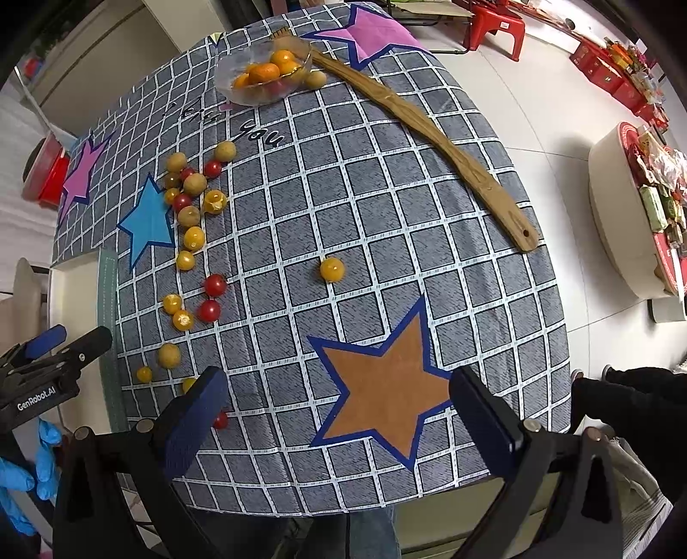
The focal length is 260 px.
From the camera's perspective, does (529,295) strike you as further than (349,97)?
No

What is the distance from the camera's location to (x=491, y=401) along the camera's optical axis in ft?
0.248

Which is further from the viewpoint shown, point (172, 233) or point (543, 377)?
point (172, 233)

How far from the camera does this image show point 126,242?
0.875 ft

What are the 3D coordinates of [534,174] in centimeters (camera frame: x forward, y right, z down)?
(77.0, 80.0, -48.0)

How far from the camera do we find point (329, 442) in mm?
219

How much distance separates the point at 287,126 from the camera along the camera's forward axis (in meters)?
0.255

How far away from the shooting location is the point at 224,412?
232mm

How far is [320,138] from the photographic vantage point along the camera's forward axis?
249 mm

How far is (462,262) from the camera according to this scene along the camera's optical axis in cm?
22.3

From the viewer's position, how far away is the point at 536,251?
0.696 feet

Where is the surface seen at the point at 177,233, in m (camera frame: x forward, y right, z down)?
(0.257, -0.182, -0.068)

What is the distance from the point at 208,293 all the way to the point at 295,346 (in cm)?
9.8

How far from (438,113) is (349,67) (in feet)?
0.430

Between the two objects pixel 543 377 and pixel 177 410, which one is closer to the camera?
pixel 177 410

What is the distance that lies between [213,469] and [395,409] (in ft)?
0.709

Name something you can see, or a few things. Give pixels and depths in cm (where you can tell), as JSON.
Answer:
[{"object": "orange star", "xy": [385, 383], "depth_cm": 22.1}, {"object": "round low table", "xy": [636, 205]}, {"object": "long wooden back scratcher", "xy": [429, 138], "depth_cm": 22.9}]

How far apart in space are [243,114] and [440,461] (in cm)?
45.1
